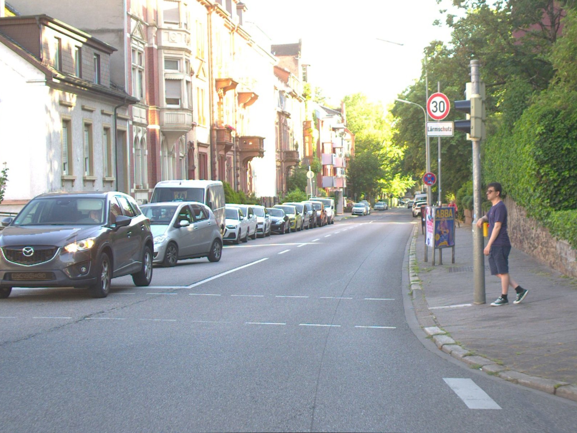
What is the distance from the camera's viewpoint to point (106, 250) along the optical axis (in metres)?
18.8

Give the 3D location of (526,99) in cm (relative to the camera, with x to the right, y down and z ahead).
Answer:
(563, -275, 2918)

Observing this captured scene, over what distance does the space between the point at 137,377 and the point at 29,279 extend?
8269 mm

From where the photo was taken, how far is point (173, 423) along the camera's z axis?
27.7 feet

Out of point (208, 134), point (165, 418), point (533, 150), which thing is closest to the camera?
point (165, 418)

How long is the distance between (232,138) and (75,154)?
31229 millimetres

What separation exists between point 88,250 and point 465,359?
805 cm

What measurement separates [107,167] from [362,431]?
40266 millimetres

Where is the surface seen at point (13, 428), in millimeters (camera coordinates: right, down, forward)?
(-1829, 1400, 8230)

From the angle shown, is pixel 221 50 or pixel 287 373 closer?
pixel 287 373

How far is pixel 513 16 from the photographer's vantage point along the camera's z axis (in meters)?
34.1

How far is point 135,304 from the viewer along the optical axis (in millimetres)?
17790

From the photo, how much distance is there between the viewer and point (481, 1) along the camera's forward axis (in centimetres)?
3544

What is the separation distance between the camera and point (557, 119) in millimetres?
22316

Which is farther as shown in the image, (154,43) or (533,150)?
(154,43)

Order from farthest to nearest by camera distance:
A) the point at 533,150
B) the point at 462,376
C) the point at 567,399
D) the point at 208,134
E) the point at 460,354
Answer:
the point at 208,134
the point at 533,150
the point at 460,354
the point at 462,376
the point at 567,399

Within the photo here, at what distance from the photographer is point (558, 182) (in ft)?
73.4

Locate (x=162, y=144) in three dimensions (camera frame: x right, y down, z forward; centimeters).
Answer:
(-587, -331, 5743)

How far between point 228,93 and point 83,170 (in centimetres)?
3285

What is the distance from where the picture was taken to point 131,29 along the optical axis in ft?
174

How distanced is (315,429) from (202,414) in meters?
0.93

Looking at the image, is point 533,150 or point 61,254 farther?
point 533,150

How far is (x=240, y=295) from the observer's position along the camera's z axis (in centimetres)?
1958
